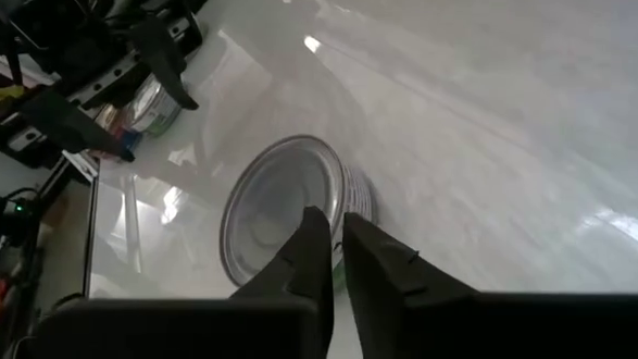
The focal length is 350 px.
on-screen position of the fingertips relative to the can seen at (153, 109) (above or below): Below.
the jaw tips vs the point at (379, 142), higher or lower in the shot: Lower.
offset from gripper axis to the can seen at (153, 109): Left: 19.0 cm, down: 2.9 cm.
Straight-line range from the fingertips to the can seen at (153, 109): 37.1 cm.
